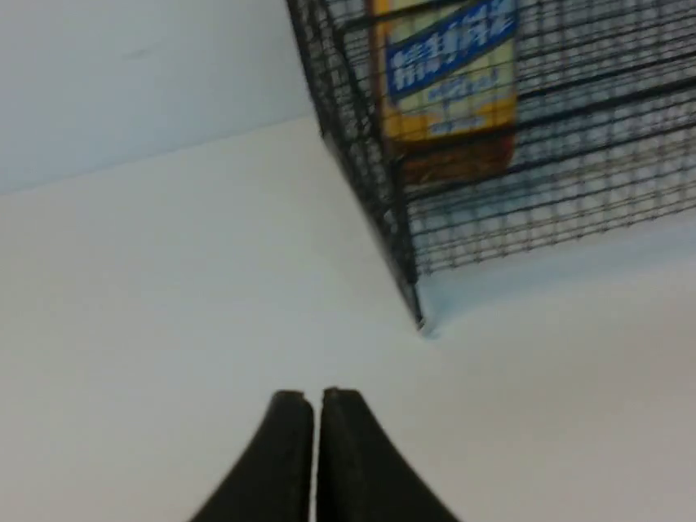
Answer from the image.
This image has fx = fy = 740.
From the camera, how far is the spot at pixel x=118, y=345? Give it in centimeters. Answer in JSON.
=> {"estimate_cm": 43.0}
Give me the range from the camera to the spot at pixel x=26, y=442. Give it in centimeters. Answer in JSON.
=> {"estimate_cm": 38.1}
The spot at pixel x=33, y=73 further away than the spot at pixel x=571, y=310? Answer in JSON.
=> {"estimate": true}
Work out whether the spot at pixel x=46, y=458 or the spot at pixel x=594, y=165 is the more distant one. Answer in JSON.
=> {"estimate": "spot at pixel x=594, y=165"}
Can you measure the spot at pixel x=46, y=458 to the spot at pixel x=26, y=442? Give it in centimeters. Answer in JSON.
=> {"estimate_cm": 1.9}
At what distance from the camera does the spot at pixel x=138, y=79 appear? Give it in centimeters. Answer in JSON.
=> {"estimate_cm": 56.0}
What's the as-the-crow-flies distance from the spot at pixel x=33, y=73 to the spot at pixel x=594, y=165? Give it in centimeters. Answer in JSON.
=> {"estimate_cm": 40.6}
